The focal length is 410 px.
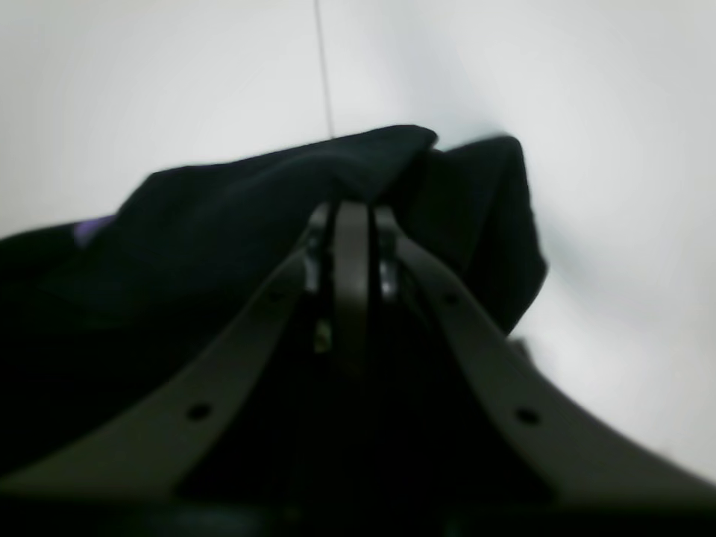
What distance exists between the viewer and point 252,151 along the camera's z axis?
0.219 m

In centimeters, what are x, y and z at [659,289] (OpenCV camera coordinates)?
(13.4, 0.9, 18.0)

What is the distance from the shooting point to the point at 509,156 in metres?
0.184

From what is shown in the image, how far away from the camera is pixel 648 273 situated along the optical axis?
0.591 ft

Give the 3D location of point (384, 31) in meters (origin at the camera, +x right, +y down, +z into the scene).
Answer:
(0.013, -0.116, 0.199)

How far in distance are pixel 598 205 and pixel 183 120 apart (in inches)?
8.53

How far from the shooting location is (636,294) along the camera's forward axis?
18.2cm

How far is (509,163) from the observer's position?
0.183 m

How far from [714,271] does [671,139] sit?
6.0 cm

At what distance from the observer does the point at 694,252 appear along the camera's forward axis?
0.175m

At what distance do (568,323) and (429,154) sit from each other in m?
0.101

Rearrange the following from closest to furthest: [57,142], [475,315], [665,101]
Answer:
1. [475,315]
2. [665,101]
3. [57,142]

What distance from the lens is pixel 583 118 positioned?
181 mm

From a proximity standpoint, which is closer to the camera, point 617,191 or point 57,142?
point 617,191

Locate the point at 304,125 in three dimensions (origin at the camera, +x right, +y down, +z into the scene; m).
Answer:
(-0.028, -0.074, 0.211)

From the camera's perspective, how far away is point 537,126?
0.186m

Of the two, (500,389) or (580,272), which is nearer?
(500,389)

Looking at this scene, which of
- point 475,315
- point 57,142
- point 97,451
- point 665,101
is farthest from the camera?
point 57,142

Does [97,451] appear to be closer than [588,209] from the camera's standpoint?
Yes

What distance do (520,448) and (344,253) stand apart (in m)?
0.059

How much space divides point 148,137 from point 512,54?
0.649 ft

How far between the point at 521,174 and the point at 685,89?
0.244ft

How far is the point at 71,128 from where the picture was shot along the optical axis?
246mm
